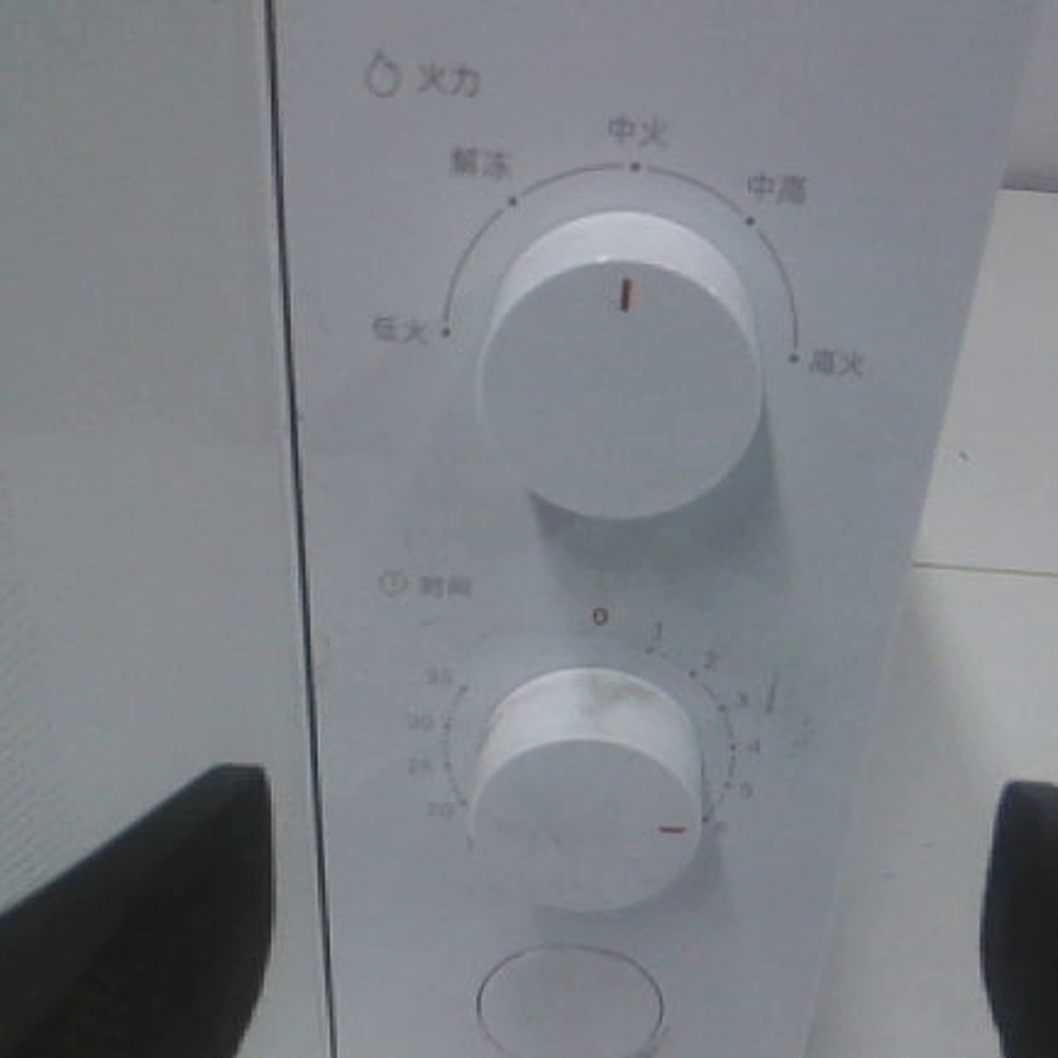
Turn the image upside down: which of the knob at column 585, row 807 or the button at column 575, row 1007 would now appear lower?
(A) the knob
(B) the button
A
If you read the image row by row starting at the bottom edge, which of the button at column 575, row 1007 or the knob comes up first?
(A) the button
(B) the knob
A
